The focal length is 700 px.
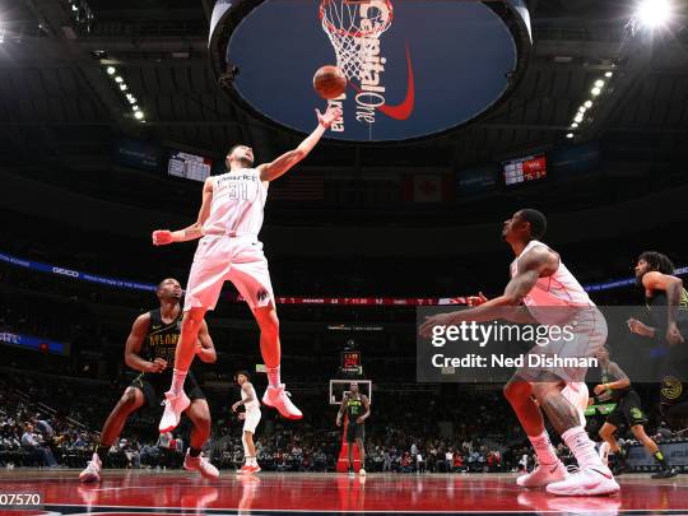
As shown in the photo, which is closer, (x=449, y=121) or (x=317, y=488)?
(x=317, y=488)

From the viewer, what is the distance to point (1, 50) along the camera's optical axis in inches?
694

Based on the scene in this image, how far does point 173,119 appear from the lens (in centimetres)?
2367

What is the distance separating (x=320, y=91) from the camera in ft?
19.0

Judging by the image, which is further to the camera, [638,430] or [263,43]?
[263,43]

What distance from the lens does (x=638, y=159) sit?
1080 inches

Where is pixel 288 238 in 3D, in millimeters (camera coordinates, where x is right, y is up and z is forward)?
(-2586, 892, 32571)

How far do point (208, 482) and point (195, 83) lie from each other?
54.6 feet

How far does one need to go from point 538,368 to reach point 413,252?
2871cm

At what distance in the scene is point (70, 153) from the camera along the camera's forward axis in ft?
91.3

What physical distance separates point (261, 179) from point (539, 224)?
208 cm

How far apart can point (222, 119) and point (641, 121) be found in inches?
557

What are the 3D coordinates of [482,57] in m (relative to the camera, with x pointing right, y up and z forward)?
(2.28, 3.30, 11.49)

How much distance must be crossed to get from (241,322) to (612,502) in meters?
29.1

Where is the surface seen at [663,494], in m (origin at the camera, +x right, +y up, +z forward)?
(2.09, -1.55, 4.57)

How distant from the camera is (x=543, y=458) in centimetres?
478

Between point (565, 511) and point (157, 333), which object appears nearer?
point (565, 511)

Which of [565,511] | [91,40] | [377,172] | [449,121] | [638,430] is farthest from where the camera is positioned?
[377,172]

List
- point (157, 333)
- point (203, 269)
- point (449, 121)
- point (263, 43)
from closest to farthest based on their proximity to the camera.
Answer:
point (203, 269)
point (157, 333)
point (263, 43)
point (449, 121)

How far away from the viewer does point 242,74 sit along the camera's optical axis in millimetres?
11941

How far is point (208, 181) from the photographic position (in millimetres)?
5253

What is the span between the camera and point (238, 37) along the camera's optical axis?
1075 centimetres

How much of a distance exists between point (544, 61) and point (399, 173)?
11.6m
